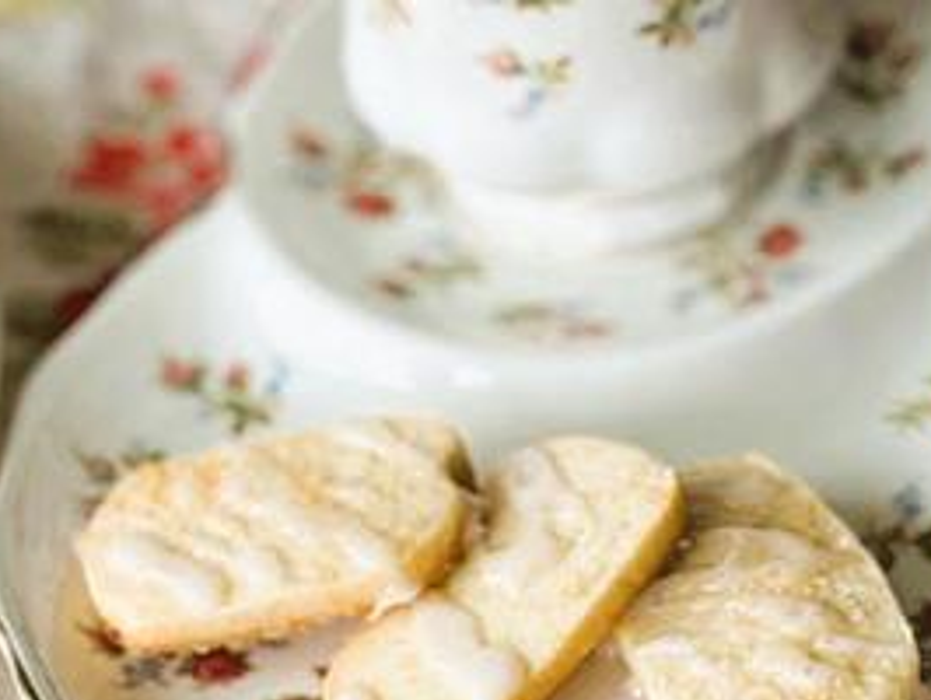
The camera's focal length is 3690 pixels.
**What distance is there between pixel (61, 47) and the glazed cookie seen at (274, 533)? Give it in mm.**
207 mm

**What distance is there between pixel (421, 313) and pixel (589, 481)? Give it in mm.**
68 mm

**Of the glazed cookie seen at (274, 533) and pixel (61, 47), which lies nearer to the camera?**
the glazed cookie seen at (274, 533)

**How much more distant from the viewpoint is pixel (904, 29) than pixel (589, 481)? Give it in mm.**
91 mm

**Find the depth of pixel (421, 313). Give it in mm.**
652 mm

